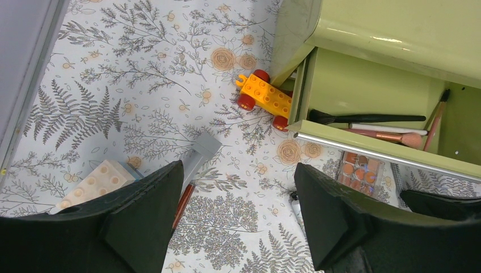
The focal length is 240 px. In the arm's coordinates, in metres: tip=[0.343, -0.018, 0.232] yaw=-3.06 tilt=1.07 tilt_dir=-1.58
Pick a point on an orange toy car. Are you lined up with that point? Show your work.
Orange toy car: pixel (261, 95)
Going straight down, the gripper lands at: (214, 179)
Gap right in the picture ≈ 0.063 m
Gap up in the picture ≈ 0.123 m
Picture right, in the arm's axes = (cos(yaw), sin(yaw)) = (cos(-3.06), sin(-3.06)) = (-0.997, -0.082)
Picture up, in the arm's axes = (-sin(yaw), cos(yaw)) = (0.082, -0.997)
Move = gap right × picture right + gap up × picture up = 0.063 × (-0.997, -0.082) + 0.123 × (0.082, -0.997) = (-0.053, -0.128) m
New position = tip + move = (0.343, -0.018) + (-0.053, -0.128) = (0.290, -0.146) m
Distance to move = √((-0.053)² + (-0.128)²) = 0.139 m
Lined up (within 0.02 m)? 0.139 ≥ 0.02, so no
